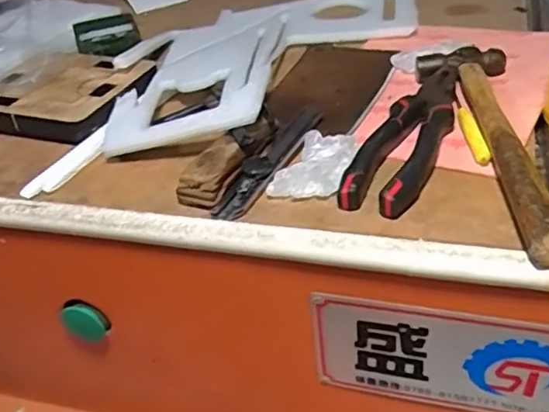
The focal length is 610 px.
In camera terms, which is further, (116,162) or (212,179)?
(116,162)

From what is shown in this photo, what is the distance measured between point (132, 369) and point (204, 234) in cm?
20.6

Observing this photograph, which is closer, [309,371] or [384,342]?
[384,342]

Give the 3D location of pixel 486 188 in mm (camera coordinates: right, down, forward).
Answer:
(148, -12, 421)

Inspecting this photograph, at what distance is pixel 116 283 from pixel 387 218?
0.22 meters

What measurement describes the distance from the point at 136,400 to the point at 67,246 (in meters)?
0.20

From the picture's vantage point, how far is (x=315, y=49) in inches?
25.03

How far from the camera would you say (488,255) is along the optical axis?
1.188ft

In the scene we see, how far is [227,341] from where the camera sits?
0.50m

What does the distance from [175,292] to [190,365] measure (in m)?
0.09

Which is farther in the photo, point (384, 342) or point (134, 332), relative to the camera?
point (134, 332)

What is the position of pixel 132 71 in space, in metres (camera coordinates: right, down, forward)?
(-0.134, -0.126, 0.588)

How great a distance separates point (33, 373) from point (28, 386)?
0.02 m

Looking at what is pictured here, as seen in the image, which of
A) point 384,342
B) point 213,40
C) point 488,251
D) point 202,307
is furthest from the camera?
point 213,40

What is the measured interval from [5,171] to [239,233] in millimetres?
226

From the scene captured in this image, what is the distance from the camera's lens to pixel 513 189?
386 mm

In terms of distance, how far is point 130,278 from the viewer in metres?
0.47

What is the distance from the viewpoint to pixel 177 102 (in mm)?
574

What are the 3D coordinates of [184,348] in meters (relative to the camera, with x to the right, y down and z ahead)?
(-0.075, 0.121, 0.517)

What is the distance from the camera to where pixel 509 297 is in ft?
1.20

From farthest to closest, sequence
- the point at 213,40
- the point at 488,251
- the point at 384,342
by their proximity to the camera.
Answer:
the point at 213,40 > the point at 384,342 > the point at 488,251

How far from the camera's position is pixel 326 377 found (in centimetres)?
46.9

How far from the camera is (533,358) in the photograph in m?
0.39
